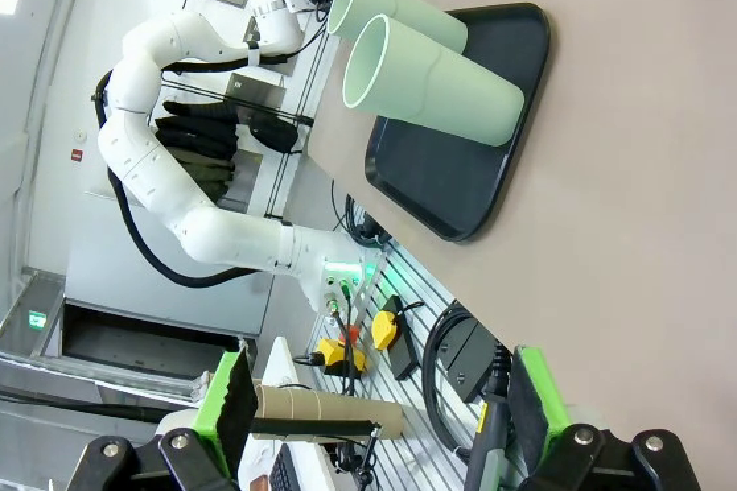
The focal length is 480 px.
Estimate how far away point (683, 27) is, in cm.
27.9
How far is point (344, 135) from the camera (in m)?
0.896
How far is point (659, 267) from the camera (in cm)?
27.8
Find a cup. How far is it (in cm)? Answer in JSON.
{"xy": [403, 77], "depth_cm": 37.4}
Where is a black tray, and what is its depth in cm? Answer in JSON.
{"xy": [444, 178], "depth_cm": 54.7}
